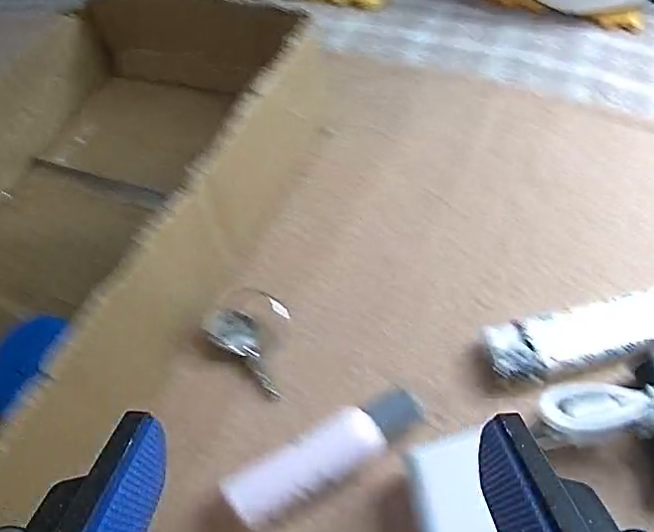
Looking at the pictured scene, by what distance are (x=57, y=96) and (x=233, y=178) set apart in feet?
0.552

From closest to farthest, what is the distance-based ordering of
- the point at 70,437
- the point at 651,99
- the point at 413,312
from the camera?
1. the point at 70,437
2. the point at 413,312
3. the point at 651,99

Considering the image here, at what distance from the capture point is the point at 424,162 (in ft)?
0.926

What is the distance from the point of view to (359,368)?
8.94 inches

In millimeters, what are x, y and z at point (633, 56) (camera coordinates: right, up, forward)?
(180, 123, 313)

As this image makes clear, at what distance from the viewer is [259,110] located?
0.756 feet

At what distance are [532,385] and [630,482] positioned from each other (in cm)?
5.2

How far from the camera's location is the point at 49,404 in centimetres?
17.0

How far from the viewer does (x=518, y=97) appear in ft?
0.984

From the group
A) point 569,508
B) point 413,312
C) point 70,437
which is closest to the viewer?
point 569,508

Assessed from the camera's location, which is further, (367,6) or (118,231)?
(367,6)

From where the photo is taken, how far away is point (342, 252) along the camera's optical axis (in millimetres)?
259

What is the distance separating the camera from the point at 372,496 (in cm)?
19.8

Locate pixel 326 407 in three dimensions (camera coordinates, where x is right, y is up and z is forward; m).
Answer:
(0.000, -0.051, 0.220)

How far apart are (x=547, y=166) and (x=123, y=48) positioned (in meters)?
0.253

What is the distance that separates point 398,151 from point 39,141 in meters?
0.204

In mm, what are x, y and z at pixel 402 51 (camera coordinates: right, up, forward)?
(44, 124, 339)

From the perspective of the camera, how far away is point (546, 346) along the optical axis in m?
0.209

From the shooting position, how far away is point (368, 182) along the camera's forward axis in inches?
11.02

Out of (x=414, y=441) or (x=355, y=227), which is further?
(x=355, y=227)

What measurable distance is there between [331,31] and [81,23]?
0.153m

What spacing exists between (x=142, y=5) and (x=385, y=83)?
0.141m

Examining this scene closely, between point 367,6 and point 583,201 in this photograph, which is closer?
point 583,201
